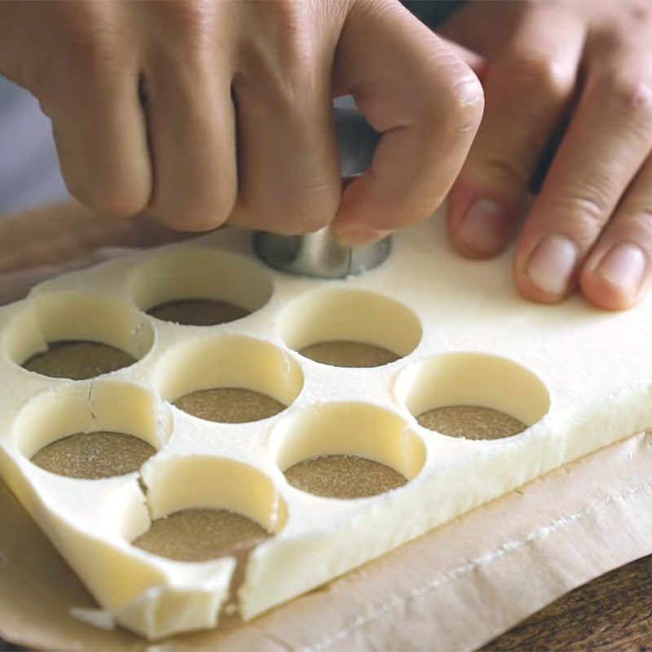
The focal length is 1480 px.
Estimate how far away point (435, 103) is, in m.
0.330
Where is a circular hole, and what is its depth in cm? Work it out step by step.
Pixel: (92, 429)
Endpoints: (14, 436), (170, 423)
Span in the image = sqrt((170 - 14)^2 + (436 - 423)^2) = 157 px
True span: about 3.6 cm
Distance = focal length * true span / span in the image = 1480 * 3.6 / 157 = 33.9 cm
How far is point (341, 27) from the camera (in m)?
0.333
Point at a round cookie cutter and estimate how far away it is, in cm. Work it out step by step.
Pixel: (323, 240)
Endpoints: (307, 275), (366, 121)
Span in the image = sqrt((366 - 307)^2 + (275 - 121)^2) = 165 px
True span: about 4.1 cm
Distance = focal length * true span / span in the image = 1480 * 4.1 / 165 = 36.8 cm
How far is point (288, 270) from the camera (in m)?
0.378
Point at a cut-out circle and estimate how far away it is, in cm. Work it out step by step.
Pixel: (346, 450)
Endpoints: (270, 445), (425, 453)
Span in the image = sqrt((425 - 270)^2 + (453 - 445)^2) = 155 px
True span: about 3.5 cm
Distance = focal length * true span / span in the image = 1480 * 3.5 / 155 = 33.4 cm
